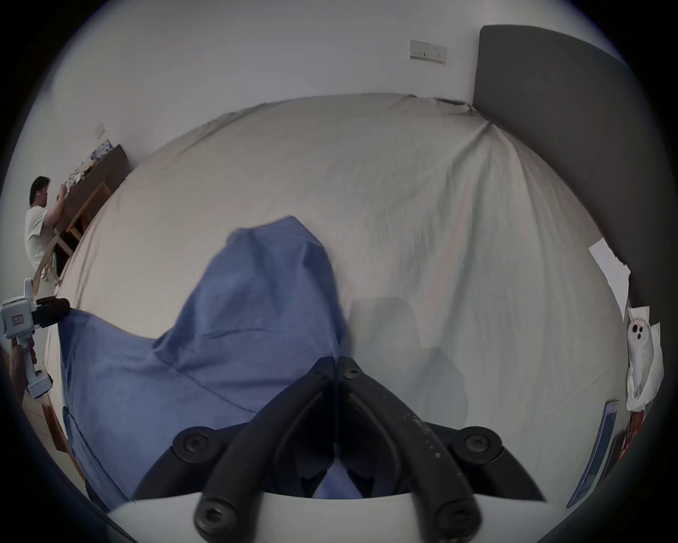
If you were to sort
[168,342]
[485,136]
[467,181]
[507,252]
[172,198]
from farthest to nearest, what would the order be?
1. [485,136]
2. [172,198]
3. [467,181]
4. [507,252]
5. [168,342]

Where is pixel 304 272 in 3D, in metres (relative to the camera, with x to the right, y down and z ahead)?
(-0.029, 0.000, 0.169)

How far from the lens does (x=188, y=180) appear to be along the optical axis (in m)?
0.35

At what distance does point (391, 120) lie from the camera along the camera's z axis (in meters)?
0.42

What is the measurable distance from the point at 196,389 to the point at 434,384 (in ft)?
0.68

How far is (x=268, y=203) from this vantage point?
0.25 meters

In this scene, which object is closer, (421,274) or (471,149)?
(421,274)

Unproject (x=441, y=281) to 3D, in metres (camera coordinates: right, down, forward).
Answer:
(0.096, 0.009, 0.172)

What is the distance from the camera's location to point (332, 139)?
0.35 meters

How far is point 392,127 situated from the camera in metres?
0.38

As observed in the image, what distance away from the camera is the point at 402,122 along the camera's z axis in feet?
1.33

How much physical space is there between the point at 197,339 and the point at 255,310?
0.07 meters

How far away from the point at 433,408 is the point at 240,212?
309mm

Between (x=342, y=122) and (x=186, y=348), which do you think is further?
(x=342, y=122)

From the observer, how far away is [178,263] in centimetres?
21.5

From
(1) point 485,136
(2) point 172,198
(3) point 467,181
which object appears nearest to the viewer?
(3) point 467,181

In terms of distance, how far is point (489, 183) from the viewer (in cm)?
25.3

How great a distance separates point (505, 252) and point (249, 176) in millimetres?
398

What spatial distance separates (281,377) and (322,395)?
2.90 inches

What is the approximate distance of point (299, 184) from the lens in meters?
0.27

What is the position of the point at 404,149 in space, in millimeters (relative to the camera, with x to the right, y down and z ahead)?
(119, -224, 311)

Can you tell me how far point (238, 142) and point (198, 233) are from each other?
34.9 centimetres
